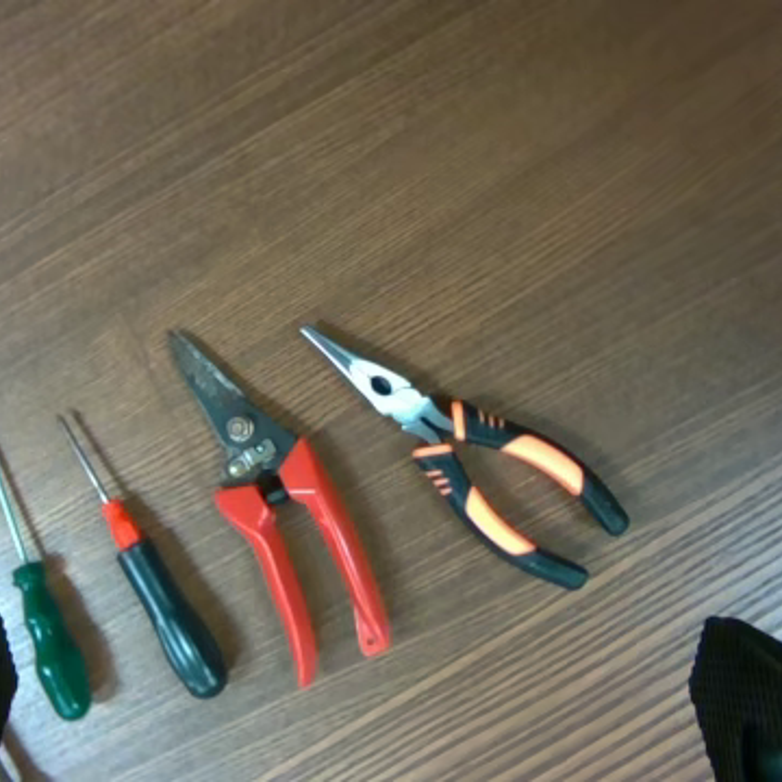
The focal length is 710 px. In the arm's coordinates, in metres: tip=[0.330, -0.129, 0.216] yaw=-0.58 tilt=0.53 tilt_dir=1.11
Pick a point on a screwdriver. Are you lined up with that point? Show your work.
Screwdriver: pixel (61, 670)
Where the gripper would land: (388, 511)
Gap right in the image ≈ -0.146 m
Gap up in the image ≈ -0.072 m
Image right, in the arm's axes = (cos(yaw), sin(yaw)) = (cos(-0.58), sin(-0.58)) = (0.836, -0.548)
Image up, in the arm's axes = (-sin(yaw), cos(yaw)) = (0.548, 0.836)
Move = gap right × image right + gap up × image up = -0.146 × (0.836, -0.548) + (-0.072) × (0.548, 0.836) = (-0.162, 0.020) m
New position = tip + move = (0.330, -0.129) + (-0.162, 0.020) = (0.168, -0.109) m
Length of the move = √((-0.162)² + 0.020²) = 0.163 m
Lined up (within 0.02 m)? 0.163 ≥ 0.02, so no
